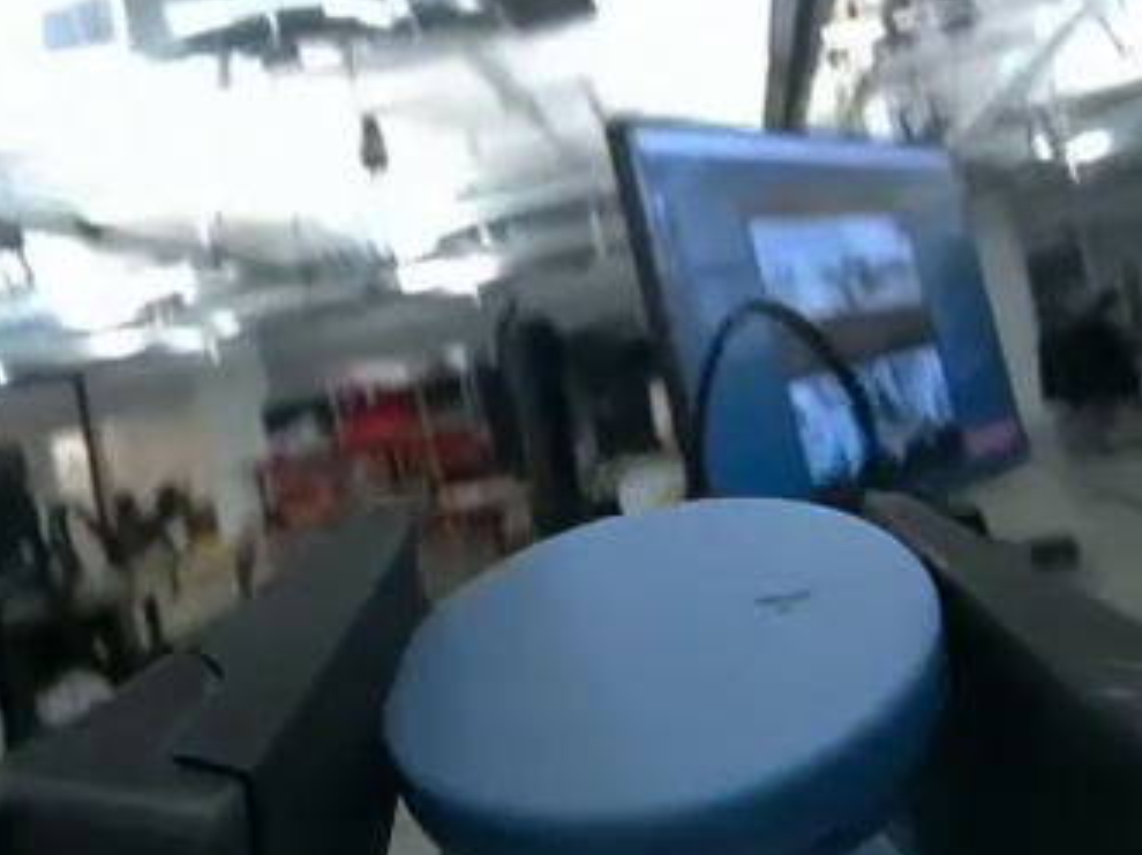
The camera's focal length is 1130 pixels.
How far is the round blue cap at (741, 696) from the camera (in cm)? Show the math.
Actual span ≈ 3.9 cm
Endpoints: (399, 762), (939, 659)
Apparent span = √((939 − 399)² + (762 − 659)²) = 550 px
Distance from the camera = focal length × actual span ÷ apparent span = 1130 × 3.9 ÷ 550 = 8.0 cm
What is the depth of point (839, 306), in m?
1.123
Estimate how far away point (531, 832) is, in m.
0.075
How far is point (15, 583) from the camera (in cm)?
367.4
